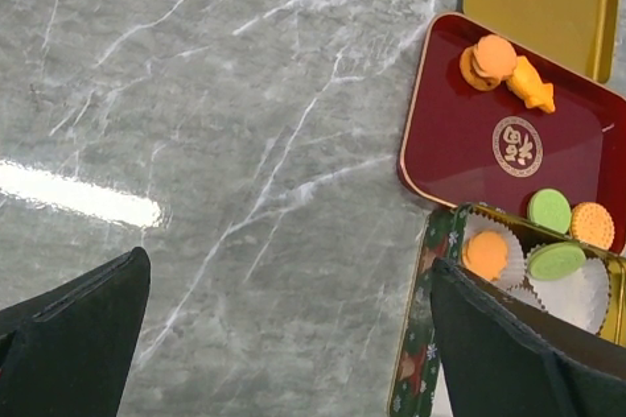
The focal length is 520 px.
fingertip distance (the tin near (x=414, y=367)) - 25.3 cm
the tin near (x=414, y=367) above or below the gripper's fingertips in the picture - Below
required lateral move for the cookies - Right
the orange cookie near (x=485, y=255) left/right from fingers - 14.4 cm to the right
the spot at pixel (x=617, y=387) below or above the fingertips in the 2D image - Below
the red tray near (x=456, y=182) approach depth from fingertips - 21.0 cm
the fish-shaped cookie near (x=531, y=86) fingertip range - 38.6 cm
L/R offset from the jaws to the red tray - 12.7 cm to the right
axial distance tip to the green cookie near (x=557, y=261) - 15.3 cm
